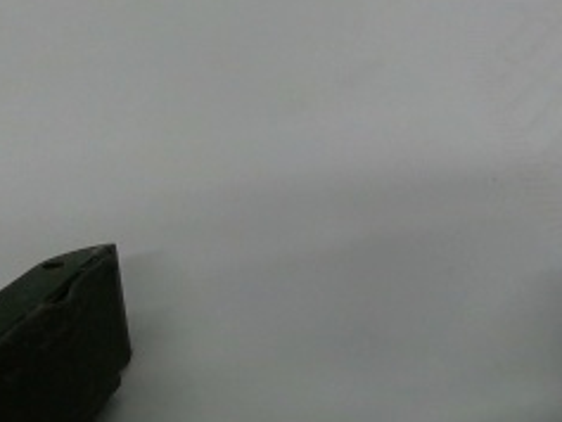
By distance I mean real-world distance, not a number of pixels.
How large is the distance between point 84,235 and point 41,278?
0.06 m

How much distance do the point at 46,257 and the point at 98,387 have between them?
60 mm

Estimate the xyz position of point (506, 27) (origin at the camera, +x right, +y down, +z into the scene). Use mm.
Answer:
(69, -57, 155)

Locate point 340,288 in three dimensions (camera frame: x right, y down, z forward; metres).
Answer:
(0.015, 0.019, 0.126)

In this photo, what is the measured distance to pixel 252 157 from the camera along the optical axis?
0.14 m

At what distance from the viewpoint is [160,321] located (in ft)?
0.41

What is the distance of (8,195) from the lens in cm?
14.3

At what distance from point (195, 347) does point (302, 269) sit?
32 millimetres

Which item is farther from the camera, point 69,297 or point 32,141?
point 32,141

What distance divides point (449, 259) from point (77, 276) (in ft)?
0.28

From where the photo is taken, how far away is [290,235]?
0.437 feet

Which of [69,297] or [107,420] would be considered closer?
[69,297]

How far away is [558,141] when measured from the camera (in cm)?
14.0

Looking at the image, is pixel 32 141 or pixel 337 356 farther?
pixel 32 141

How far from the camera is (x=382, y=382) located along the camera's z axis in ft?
0.38

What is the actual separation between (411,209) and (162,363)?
7.3cm

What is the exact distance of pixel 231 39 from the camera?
0.529 ft

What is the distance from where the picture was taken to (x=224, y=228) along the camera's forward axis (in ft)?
0.44

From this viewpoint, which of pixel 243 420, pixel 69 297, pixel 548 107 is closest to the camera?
pixel 69 297

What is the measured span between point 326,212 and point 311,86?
4.0cm

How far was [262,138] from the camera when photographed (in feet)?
0.48

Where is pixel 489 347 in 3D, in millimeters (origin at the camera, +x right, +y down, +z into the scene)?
(50, 32, 117)

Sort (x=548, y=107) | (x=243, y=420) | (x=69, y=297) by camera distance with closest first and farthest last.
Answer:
1. (x=69, y=297)
2. (x=243, y=420)
3. (x=548, y=107)
